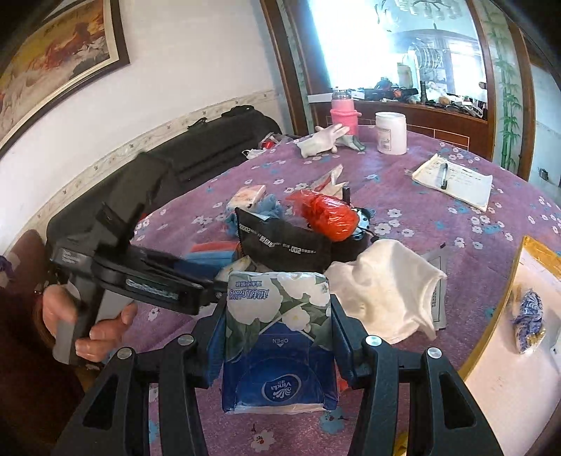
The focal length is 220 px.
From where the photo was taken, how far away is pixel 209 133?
1.272 m

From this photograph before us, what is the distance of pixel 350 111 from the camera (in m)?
0.519

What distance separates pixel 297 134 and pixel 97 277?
186.3cm

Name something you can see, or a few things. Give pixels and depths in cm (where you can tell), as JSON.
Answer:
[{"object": "wood-framed pass-through", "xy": [403, 52]}, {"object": "framed painting", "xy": [53, 59]}, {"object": "round worktop", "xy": [438, 224], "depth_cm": 25.0}]

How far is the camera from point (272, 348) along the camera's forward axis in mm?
90

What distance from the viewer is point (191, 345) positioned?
0.072 meters

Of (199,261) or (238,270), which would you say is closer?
(238,270)

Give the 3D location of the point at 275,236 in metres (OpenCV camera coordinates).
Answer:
(-0.001, -0.006, 0.217)

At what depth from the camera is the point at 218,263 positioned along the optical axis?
26.8cm

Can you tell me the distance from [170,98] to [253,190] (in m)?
1.394

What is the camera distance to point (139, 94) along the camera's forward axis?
1.000 metres

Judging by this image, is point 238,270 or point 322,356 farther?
point 238,270

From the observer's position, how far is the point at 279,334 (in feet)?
0.304

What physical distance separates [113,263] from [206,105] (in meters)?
1.673

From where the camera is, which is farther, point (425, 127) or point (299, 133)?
point (299, 133)

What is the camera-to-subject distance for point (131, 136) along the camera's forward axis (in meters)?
1.107

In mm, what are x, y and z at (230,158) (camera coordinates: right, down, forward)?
(-319, -578, 1374)

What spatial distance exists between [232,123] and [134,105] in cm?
75.2
